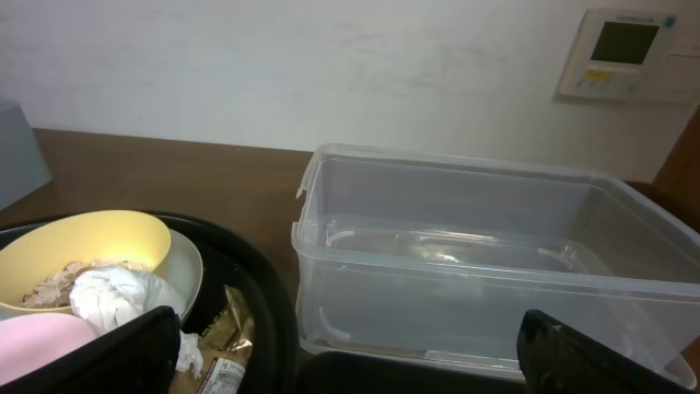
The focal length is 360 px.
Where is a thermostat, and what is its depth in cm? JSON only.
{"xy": [620, 49], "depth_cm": 54.5}
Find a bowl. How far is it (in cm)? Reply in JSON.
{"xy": [105, 234], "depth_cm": 32.1}
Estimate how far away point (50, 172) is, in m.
0.47
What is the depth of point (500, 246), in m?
0.42
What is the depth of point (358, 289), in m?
0.24
